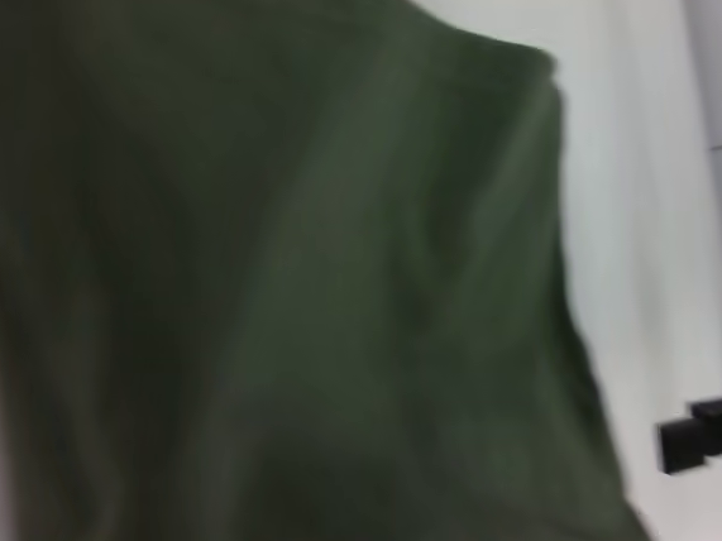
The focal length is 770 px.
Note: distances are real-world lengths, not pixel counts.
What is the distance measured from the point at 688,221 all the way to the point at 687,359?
119 mm

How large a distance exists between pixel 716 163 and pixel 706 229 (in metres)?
0.10

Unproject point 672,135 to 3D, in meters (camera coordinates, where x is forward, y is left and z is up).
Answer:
(0.621, -0.246, 0.107)

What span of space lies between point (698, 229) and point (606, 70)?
199mm

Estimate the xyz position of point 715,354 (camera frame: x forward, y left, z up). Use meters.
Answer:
(0.630, -0.284, -0.068)

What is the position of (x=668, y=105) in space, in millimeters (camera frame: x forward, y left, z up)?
(625, -244, 131)

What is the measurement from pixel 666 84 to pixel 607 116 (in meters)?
0.16

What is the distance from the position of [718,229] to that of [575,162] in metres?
0.31

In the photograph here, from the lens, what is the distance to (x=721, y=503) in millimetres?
582

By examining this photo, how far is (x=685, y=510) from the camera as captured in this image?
1.688 ft

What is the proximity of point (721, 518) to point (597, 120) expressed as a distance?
0.31 m

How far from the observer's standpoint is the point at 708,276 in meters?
0.65

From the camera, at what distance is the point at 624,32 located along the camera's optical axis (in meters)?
0.56

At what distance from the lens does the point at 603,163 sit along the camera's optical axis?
0.49 meters

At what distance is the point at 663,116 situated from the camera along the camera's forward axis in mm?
609

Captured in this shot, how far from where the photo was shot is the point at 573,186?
44.1cm

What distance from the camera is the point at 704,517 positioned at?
0.54 meters

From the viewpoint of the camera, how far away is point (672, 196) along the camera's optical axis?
0.59 metres
